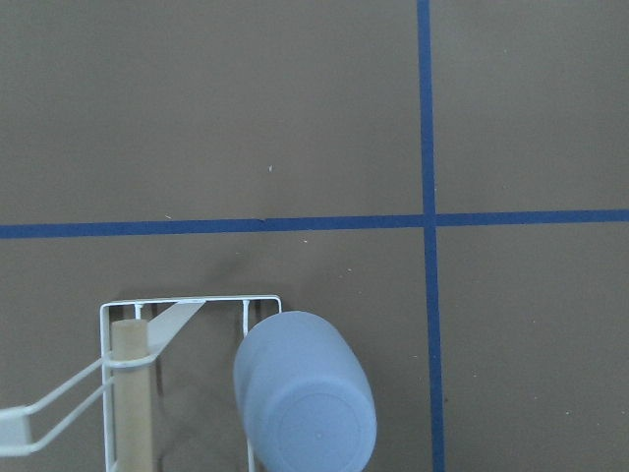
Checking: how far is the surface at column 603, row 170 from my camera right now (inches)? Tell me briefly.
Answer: Along the camera's viewing axis, the surface at column 603, row 170 is 15.0 inches out.
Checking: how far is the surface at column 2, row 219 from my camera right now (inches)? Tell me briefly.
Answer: Along the camera's viewing axis, the surface at column 2, row 219 is 13.3 inches out.
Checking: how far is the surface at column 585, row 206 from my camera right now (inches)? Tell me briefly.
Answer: Along the camera's viewing axis, the surface at column 585, row 206 is 14.9 inches out.
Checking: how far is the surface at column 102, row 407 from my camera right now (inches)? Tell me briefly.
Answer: Along the camera's viewing axis, the surface at column 102, row 407 is 13.5 inches out.
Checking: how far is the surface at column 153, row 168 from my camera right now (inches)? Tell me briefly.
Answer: Along the camera's viewing axis, the surface at column 153, row 168 is 13.7 inches out.
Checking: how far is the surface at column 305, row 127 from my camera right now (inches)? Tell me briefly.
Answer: Along the camera's viewing axis, the surface at column 305, row 127 is 14.1 inches out.
